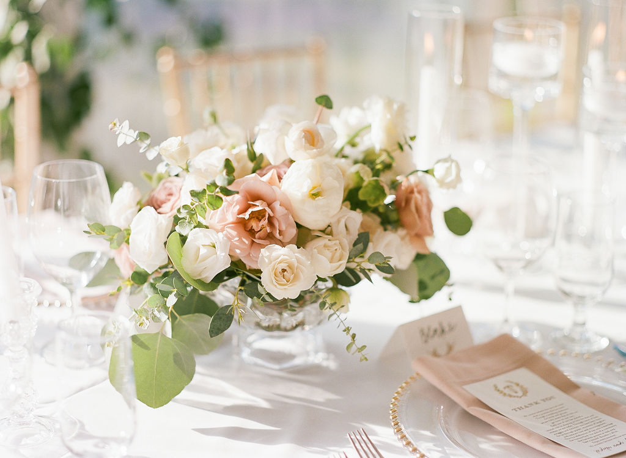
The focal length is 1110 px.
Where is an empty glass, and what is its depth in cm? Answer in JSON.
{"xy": [584, 262], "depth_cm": 126.4}
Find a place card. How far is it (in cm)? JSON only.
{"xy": [433, 334], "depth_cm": 120.6}
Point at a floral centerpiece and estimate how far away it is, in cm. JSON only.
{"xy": [271, 227], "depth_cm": 106.0}
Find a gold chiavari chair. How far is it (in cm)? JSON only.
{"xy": [238, 82], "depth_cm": 232.4}
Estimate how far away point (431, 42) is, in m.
1.39
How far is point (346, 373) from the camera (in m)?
1.18
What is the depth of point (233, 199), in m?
1.05
